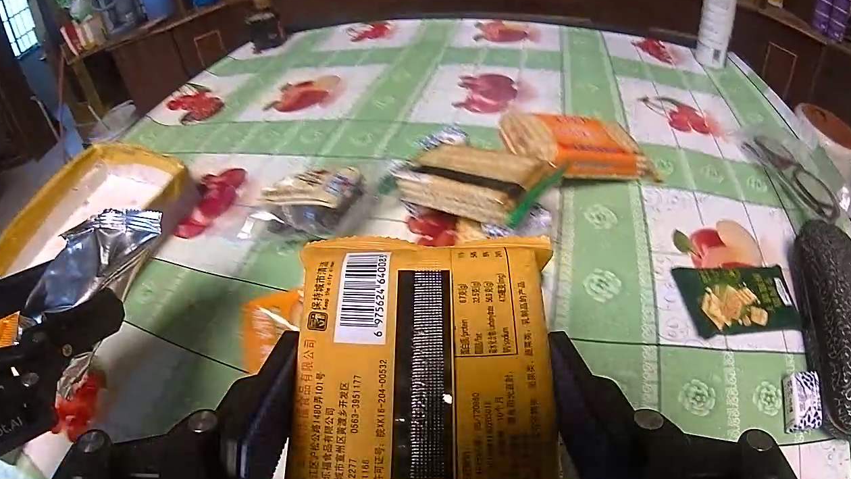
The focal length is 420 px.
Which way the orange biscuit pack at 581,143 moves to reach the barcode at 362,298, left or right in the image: left.
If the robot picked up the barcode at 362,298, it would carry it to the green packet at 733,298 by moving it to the right in the frame.
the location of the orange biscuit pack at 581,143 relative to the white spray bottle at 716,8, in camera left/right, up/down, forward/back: 26 cm to the left, 22 cm down and 10 cm back
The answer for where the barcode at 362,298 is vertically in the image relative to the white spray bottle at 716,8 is down.
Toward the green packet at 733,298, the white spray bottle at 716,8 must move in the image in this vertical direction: down.
